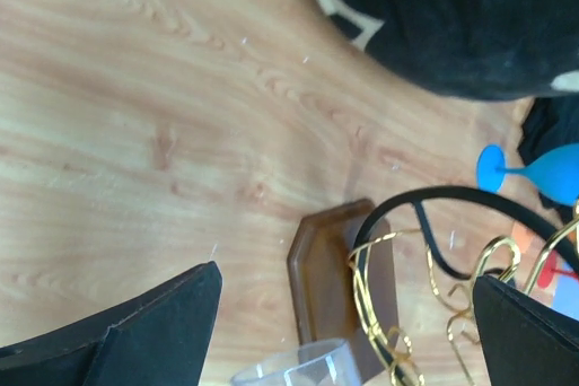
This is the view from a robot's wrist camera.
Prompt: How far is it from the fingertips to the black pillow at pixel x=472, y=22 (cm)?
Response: 23.2 cm in a straight line.

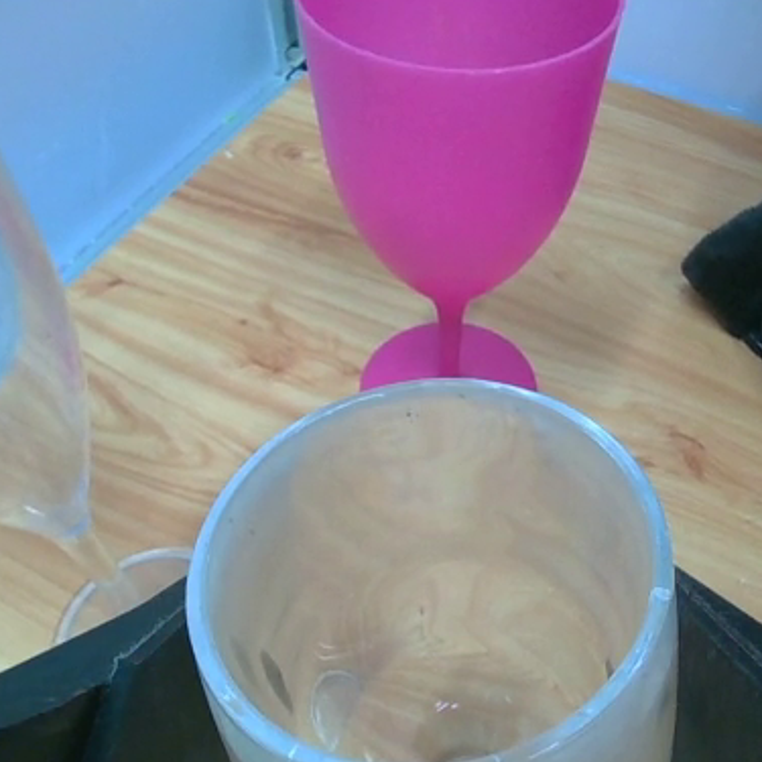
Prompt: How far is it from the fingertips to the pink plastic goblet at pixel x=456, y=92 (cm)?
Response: 11.3 cm in a straight line.

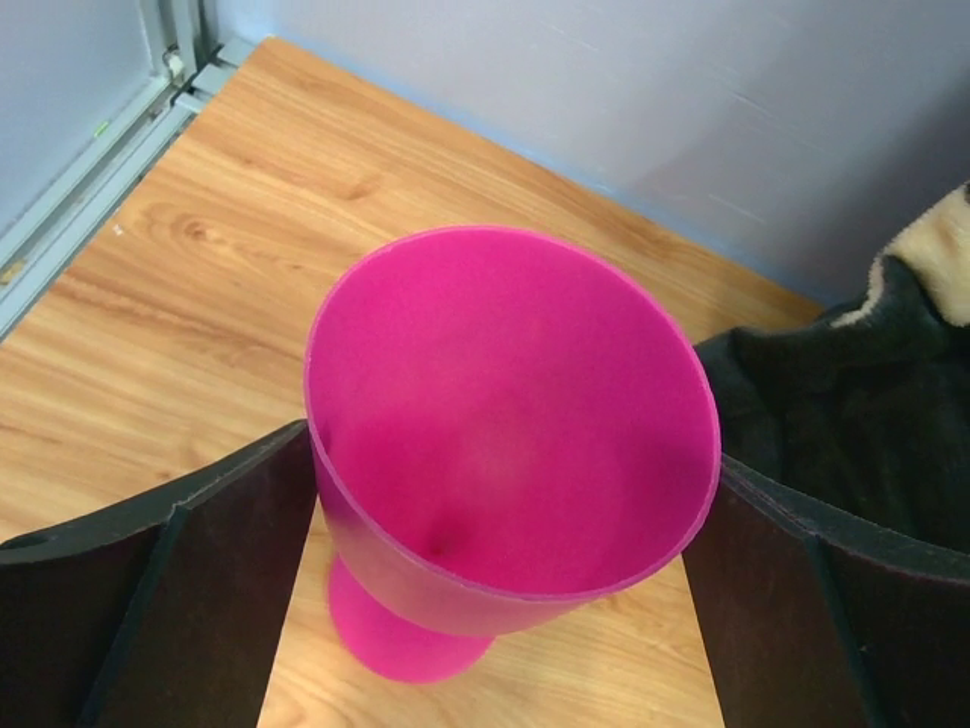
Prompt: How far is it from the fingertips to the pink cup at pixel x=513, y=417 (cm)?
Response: 1.6 cm in a straight line.

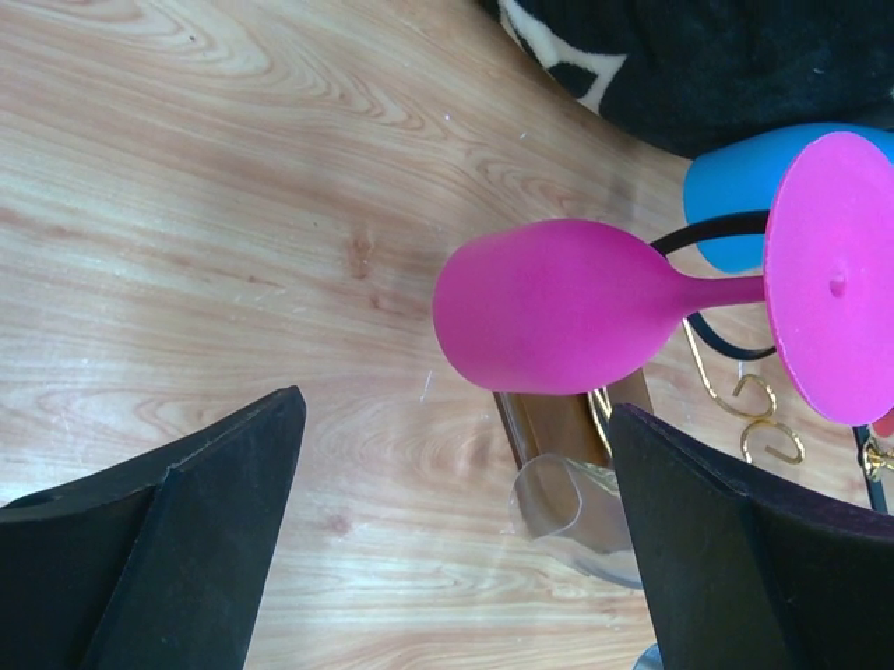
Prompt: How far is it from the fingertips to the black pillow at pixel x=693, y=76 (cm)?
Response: 27.0 cm in a straight line.

